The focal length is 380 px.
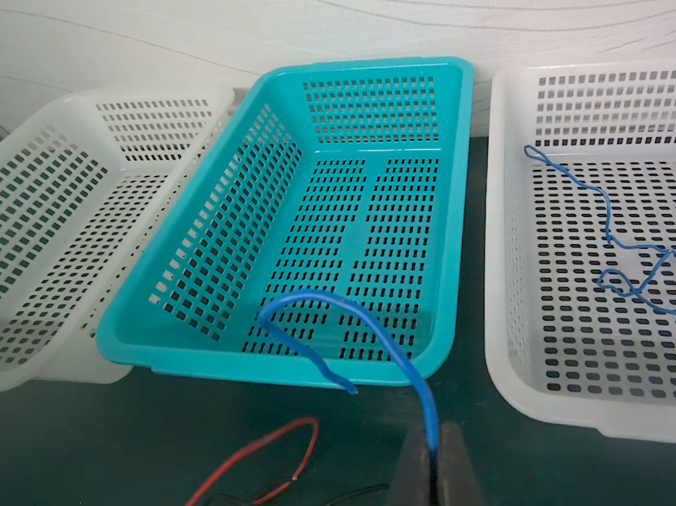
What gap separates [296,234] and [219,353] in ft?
0.677

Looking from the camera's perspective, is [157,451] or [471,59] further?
[471,59]

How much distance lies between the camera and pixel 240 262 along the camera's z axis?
43.9 cm

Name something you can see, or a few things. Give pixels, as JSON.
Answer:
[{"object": "blue cable", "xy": [428, 413]}]

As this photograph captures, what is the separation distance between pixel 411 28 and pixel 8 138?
1.588 feet

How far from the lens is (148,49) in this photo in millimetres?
553

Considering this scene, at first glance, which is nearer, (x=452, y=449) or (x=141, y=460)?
(x=452, y=449)

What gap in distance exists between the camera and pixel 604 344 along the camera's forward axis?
28.9 centimetres

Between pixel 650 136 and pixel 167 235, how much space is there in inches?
19.67

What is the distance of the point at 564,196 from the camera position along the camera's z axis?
0.377 meters

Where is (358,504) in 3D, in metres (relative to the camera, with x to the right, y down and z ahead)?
(0.019, 0.174, 0.302)

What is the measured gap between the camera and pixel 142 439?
0.395 meters

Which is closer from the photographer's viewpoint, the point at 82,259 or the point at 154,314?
the point at 154,314

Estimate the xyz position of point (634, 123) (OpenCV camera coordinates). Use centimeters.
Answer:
(32.8, -13.6, 35.9)

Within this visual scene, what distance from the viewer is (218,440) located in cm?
36.9

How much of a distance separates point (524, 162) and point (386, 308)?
0.232m

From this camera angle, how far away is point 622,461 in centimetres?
24.7

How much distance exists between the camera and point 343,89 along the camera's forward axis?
47.5 centimetres
